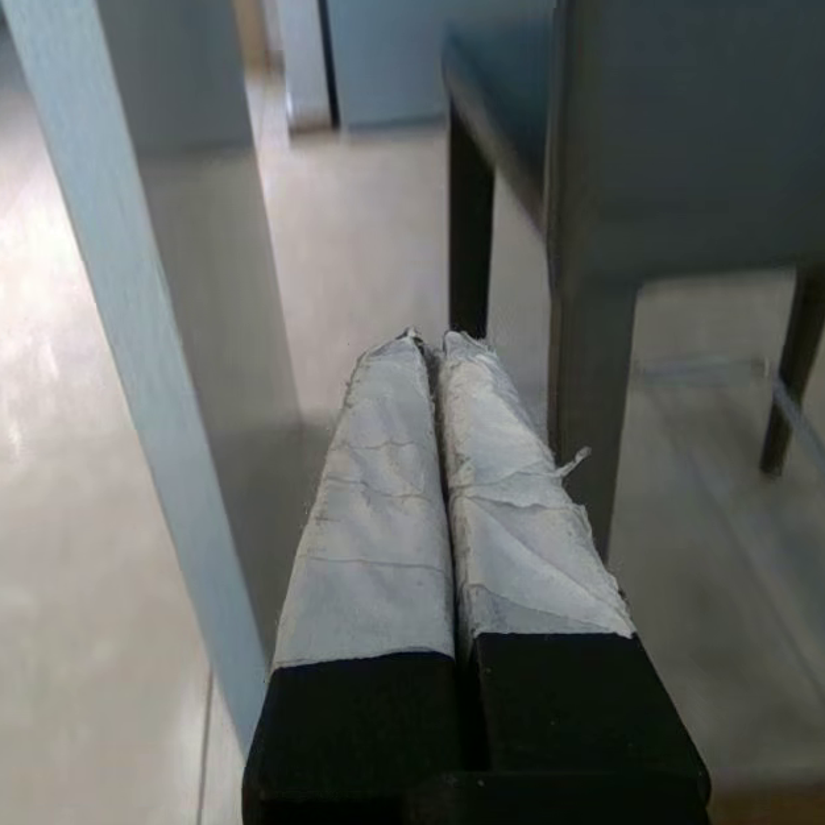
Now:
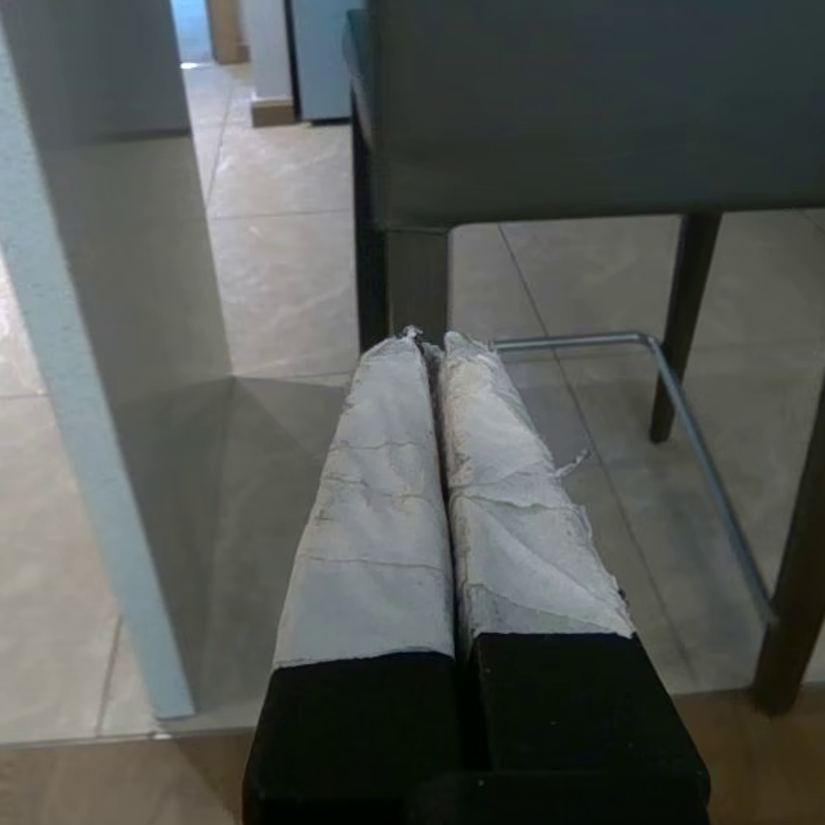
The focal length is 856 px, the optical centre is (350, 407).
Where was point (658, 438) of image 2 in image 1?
[771, 470]
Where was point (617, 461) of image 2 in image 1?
[729, 500]
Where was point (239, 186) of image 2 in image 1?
[282, 203]
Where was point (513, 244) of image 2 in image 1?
hidden
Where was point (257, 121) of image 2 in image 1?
[293, 131]
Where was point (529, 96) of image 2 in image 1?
[752, 144]
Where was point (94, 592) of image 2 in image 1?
[177, 669]
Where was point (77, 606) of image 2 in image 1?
[160, 687]
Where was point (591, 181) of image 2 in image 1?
[815, 238]
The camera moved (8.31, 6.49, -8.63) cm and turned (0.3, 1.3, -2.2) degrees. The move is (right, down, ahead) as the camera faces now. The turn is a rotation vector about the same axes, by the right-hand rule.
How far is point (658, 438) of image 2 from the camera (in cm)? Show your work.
Same point in image 1: (771, 470)
Lens distortion: small
With the camera's turn undone = (771, 470) rotated by (-0.3, -1.3, 2.2) degrees = (745, 489)
Shift in x = 745 - 658 = 87 px
Pixels from centre = 745 - 350 = 395 px
Depth = (focal length * move right - pixels from centre * move ahead) / shift = (856 * 8.31 - 395 * (-8.63)) / 87 = (7113.36 - (-3408.85)) / 87 = 10522.21 / 87 = 120.9 cm
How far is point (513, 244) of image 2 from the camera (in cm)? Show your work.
Same point in image 1: hidden, so can't triangulate
Depth by eye ~ 168.4 cm
